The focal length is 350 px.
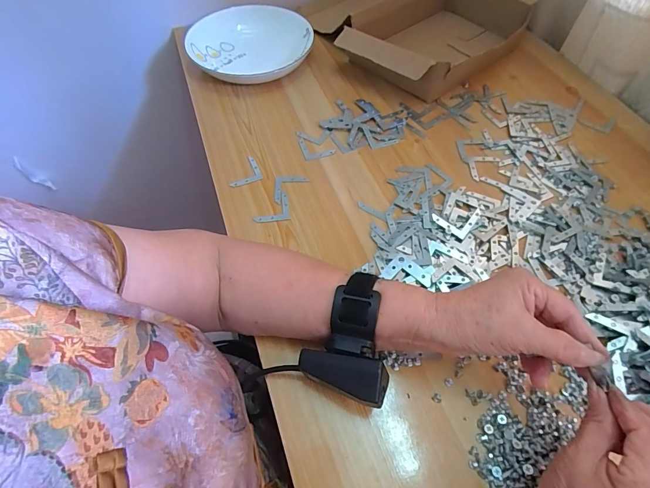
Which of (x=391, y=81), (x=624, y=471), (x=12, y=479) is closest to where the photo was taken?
(x=12, y=479)

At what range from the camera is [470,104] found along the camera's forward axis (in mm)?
537

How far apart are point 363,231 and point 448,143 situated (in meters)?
0.196

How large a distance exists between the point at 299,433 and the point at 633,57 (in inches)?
27.10

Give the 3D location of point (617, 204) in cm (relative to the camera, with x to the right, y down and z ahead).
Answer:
(35.6, -4.7, 42.6)

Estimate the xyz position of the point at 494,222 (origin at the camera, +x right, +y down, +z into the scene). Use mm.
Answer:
(194, -25, 402)

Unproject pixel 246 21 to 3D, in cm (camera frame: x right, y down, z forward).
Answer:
(-14.0, -39.5, 62.3)

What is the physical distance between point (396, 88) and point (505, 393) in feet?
1.418

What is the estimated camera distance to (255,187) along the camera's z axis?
44.0cm

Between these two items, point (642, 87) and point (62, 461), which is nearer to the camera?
point (62, 461)

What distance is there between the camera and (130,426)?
0.161m

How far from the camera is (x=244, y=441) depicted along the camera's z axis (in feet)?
0.674

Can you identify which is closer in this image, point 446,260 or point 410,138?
point 446,260

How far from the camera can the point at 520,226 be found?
0.405 metres

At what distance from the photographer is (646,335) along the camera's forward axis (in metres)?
0.317

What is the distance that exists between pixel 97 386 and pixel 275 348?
0.178 metres

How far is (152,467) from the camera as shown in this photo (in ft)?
0.526

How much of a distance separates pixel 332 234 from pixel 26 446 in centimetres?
30.7

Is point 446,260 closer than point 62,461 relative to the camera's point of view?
No

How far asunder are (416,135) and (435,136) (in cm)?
2.7

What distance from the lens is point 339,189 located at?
43.2 cm

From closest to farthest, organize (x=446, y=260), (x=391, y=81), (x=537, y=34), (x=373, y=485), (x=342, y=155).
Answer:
(x=373, y=485) → (x=446, y=260) → (x=342, y=155) → (x=391, y=81) → (x=537, y=34)

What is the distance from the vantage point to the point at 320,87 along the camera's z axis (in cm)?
55.3
